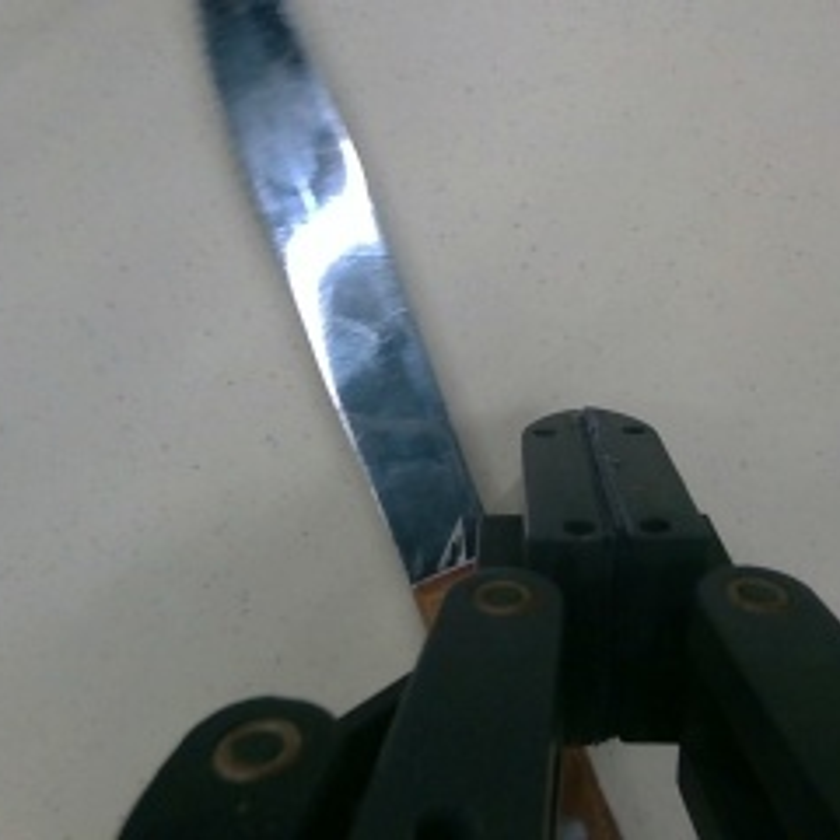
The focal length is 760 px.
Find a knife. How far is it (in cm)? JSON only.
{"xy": [351, 316], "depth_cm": 11.5}
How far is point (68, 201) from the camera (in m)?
0.11
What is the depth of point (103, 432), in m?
0.11
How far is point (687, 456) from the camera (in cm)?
12.1
